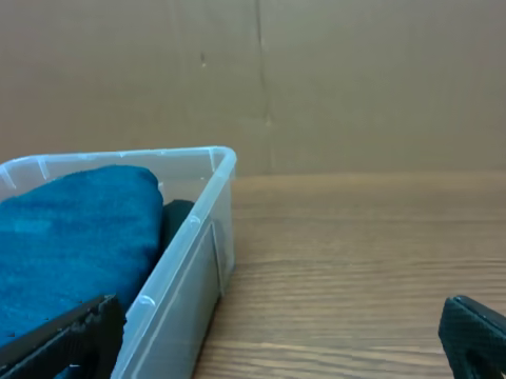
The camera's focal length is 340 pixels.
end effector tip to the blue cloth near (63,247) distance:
24.3 cm
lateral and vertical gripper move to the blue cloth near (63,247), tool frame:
left: 17.2 cm, down: 8.3 cm
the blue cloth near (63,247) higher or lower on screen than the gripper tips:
higher
